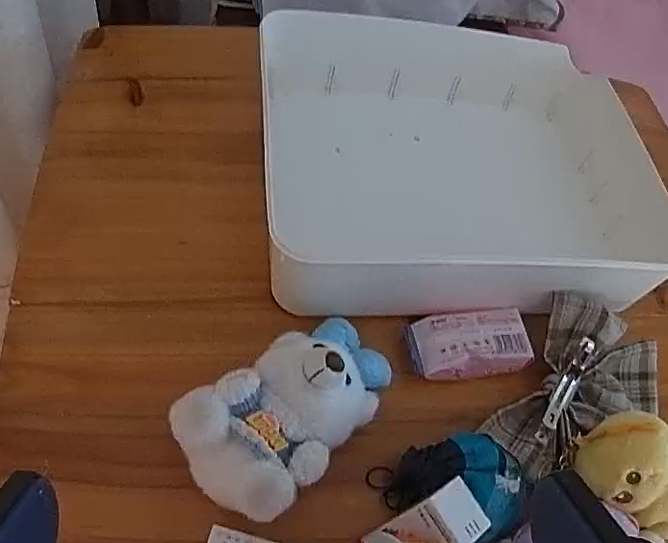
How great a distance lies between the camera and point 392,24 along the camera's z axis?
1.471 feet

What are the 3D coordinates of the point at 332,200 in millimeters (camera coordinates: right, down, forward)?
(-1, -52, 433)

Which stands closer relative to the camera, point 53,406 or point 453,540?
point 453,540

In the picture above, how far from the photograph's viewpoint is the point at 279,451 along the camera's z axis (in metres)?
0.282

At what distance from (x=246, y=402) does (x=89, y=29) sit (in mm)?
382

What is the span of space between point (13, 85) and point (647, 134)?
1.929 ft

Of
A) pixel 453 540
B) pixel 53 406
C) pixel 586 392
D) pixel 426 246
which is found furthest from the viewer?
pixel 426 246

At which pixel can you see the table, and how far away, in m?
(134, 245), 0.393 m

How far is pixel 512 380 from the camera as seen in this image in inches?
15.00

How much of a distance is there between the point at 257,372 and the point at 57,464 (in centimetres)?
13.9

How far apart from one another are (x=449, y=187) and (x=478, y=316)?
4.97 inches

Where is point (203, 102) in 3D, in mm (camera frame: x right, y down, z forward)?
(-107, -143, 473)

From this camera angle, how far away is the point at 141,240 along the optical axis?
396 millimetres

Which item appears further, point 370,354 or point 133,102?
point 133,102

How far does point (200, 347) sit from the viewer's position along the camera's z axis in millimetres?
362

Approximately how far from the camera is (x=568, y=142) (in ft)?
1.689

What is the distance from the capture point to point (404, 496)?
326 mm

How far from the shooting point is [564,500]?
0.093 m
